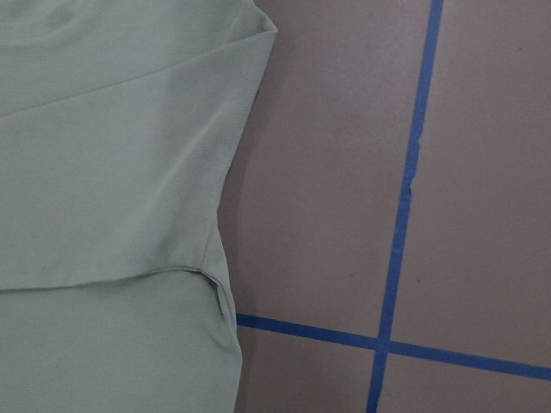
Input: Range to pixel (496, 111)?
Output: The depth is 336 mm.
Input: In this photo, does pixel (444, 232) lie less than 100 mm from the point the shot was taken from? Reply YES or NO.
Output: NO
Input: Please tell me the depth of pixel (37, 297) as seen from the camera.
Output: Roughly 340 mm from the viewpoint.
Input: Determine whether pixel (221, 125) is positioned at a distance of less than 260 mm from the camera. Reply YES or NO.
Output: NO
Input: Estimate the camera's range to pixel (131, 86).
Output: 355 mm or so.
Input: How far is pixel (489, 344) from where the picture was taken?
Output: I'd estimate 321 mm.
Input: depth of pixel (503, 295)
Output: Somewhere near 324 mm.
